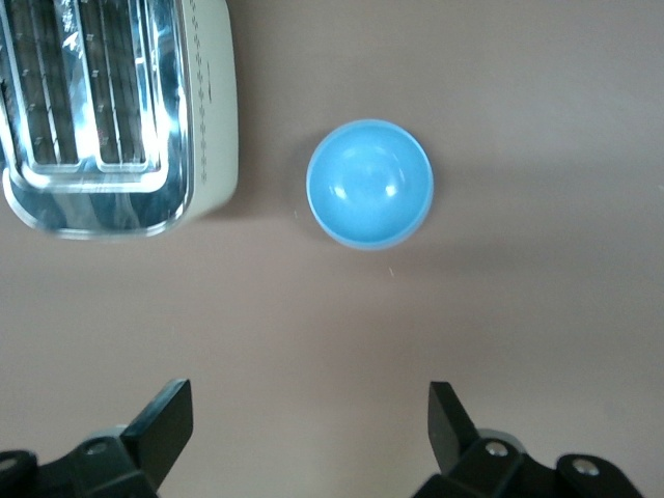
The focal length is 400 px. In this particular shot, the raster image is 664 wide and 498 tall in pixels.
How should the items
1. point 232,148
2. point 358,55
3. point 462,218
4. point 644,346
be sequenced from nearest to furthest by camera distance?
point 232,148
point 358,55
point 462,218
point 644,346

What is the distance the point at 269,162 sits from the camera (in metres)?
0.477

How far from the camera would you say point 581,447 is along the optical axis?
56.8cm

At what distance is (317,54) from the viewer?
0.447 m

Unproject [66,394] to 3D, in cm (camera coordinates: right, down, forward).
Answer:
(-37.1, 19.5, 55.0)

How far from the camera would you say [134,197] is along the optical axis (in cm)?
31.9

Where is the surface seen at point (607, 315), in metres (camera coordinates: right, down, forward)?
(0.355, 0.081, 0.520)

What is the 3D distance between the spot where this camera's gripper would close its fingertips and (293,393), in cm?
40.8

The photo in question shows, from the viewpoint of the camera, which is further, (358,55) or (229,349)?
(229,349)

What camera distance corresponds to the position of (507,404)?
0.551 meters

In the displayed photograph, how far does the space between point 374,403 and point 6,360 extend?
1.641ft

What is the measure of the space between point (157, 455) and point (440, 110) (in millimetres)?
444

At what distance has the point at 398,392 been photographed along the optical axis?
0.548 metres

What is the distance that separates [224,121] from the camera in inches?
15.22

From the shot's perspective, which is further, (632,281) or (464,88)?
(632,281)

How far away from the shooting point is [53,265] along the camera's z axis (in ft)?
1.661

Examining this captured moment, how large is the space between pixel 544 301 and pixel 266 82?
436mm

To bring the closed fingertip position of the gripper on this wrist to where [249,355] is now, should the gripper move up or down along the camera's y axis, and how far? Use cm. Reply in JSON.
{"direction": "down", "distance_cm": 7.3}

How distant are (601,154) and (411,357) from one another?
33.9cm

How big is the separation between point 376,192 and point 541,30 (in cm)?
25.3

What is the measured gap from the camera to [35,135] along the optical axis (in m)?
0.314

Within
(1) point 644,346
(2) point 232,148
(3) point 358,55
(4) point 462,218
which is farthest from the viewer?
(1) point 644,346

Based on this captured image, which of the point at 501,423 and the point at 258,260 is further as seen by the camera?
the point at 501,423

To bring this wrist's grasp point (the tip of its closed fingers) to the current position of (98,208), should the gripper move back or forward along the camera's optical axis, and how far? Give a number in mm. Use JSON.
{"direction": "forward", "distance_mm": 156}

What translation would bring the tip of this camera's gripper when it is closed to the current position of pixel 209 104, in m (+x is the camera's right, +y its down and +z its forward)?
(-0.098, -0.190, 0.178)

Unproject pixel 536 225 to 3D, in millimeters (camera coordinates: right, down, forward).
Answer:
(248, -34, 492)

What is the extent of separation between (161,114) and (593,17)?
0.462 m
